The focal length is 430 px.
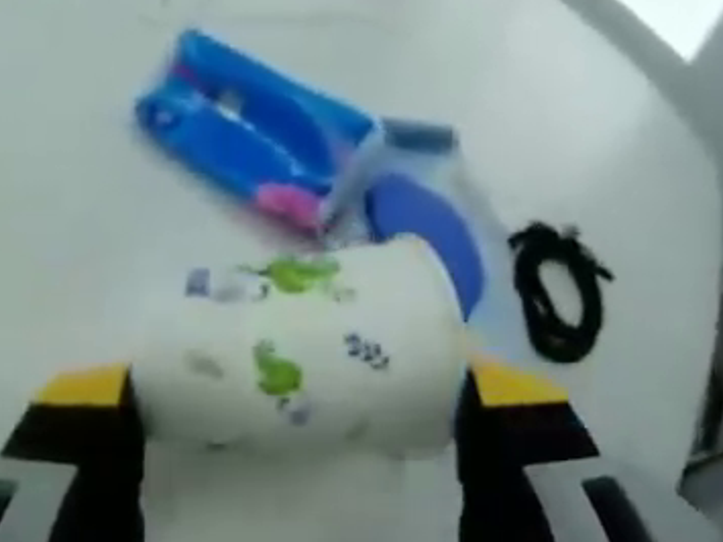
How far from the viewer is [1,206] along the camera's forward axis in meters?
0.16

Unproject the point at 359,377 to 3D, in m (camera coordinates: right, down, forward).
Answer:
(0.000, 0.026, 0.102)

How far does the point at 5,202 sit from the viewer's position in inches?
6.35

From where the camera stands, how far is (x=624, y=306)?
352 millimetres

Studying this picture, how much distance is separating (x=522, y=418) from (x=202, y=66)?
0.23 metres

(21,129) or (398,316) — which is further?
(21,129)

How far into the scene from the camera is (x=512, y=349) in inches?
9.91

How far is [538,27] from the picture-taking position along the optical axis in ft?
2.78

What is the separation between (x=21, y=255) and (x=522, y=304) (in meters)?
0.29

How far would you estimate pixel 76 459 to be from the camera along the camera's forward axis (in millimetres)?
67

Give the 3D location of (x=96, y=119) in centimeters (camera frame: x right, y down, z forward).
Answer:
(-15.7, -8.6, 21.2)

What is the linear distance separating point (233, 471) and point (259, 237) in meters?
0.12

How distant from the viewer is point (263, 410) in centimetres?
9.8

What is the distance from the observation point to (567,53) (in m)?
0.82

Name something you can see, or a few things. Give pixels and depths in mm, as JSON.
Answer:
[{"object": "white printed cup", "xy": [302, 363], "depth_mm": 100}]

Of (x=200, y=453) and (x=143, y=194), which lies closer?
(x=200, y=453)

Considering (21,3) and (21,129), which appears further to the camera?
(21,3)

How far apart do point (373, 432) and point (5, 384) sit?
0.480 feet
